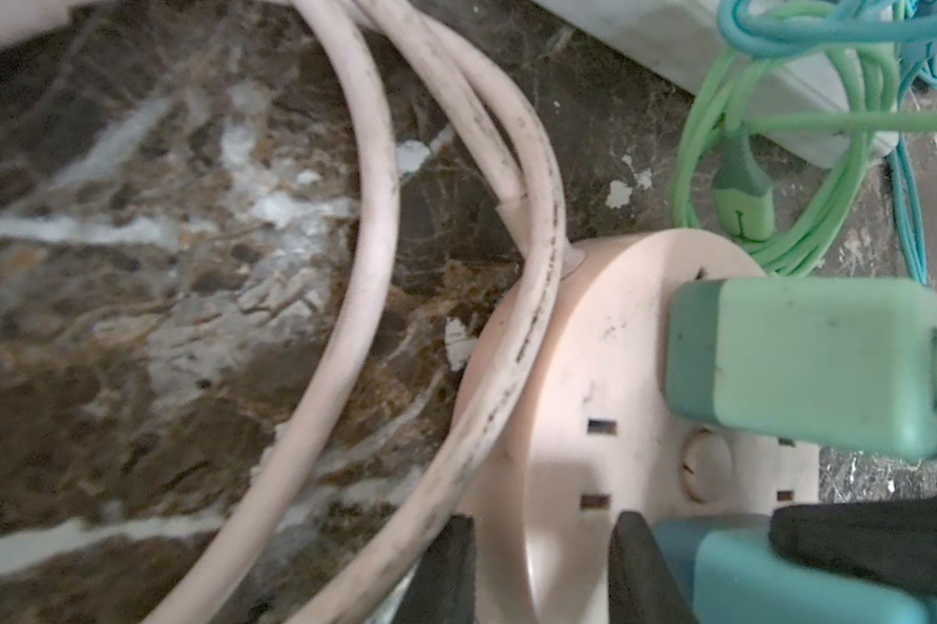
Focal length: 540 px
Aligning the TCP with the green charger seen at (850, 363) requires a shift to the right.
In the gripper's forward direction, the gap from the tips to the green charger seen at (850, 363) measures 0.3 inches.
